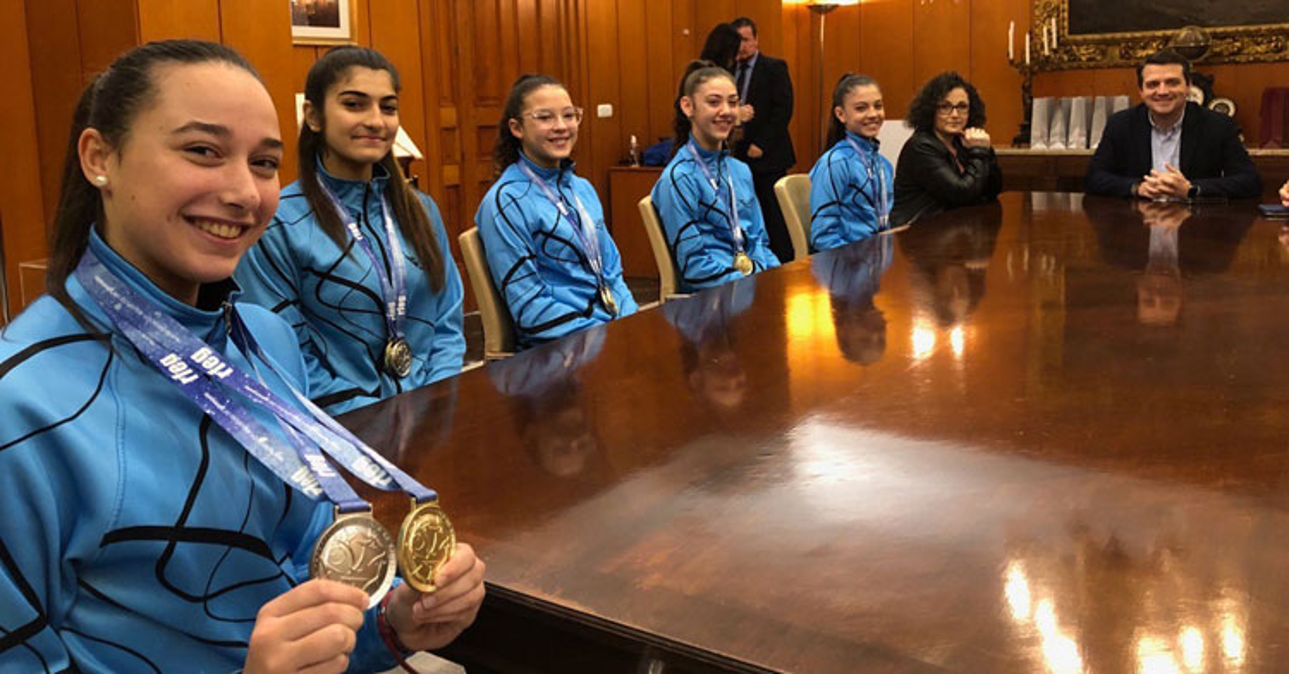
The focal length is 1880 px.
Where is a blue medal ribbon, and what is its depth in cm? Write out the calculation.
Position in the image: (227, 411)
Edge pixels: (76, 270), (433, 497)
Span in the image = √((433 - 76)² + (497 - 270)²) = 423 px
True span ≈ 36.0 cm
Distance = focal length · true span / span in the image = 1880 · 36.0 / 423 = 160.0 cm
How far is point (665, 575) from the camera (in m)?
1.647
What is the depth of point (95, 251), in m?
1.612
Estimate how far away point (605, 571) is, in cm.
165.7
